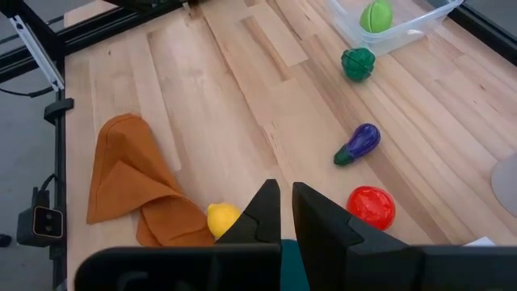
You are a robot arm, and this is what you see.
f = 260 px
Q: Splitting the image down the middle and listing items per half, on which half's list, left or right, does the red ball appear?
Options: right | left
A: right
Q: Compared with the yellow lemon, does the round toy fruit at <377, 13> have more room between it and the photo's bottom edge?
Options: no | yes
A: yes
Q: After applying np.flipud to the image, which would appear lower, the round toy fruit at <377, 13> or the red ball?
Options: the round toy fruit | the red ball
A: the round toy fruit
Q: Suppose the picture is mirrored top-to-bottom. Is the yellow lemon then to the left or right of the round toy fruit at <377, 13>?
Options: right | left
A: left
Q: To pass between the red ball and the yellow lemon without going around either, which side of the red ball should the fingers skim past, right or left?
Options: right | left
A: left
